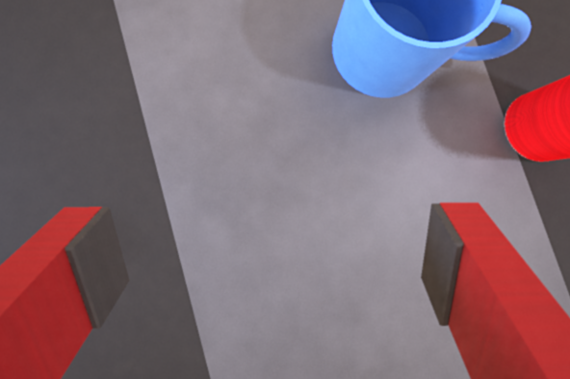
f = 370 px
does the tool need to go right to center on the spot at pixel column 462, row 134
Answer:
Yes.
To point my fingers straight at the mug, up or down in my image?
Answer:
Up.
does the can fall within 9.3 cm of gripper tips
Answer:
No.
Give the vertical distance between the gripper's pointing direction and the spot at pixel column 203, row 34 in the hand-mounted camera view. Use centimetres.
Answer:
Up by 2.9 cm.
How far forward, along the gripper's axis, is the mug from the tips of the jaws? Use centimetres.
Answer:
21.2 cm.
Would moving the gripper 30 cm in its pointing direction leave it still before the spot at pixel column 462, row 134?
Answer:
No.
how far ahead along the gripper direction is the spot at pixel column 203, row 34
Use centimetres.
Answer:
21.1 cm.
